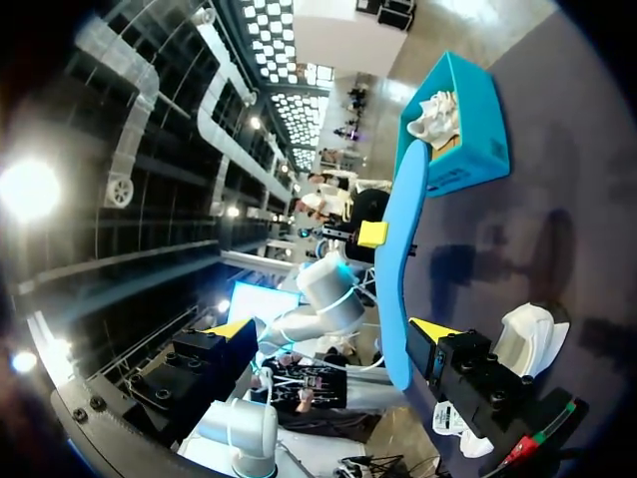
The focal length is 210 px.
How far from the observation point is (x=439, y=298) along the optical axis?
1.601 ft

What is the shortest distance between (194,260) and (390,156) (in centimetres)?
595.8

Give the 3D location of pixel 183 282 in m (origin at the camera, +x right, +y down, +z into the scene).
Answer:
(-3.927, 1.221, 5.074)

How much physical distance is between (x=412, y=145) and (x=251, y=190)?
26.227ft

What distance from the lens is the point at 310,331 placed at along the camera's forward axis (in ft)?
1.66

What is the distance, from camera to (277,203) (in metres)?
7.96

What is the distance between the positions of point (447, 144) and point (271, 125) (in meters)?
8.30

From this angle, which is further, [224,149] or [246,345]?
[224,149]

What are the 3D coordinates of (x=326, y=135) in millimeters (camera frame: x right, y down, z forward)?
(258, -3745, 6934)

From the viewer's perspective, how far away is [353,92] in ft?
19.12

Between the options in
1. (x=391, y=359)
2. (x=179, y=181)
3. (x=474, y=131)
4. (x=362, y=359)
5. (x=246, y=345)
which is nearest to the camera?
(x=246, y=345)

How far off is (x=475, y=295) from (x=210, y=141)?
635.2 cm

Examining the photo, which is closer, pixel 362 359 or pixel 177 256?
pixel 362 359

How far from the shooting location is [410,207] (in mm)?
154

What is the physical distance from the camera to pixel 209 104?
423.4 cm

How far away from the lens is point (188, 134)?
13.777 feet

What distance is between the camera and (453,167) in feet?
1.16

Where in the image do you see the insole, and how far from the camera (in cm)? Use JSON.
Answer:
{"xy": [397, 269], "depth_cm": 15.9}
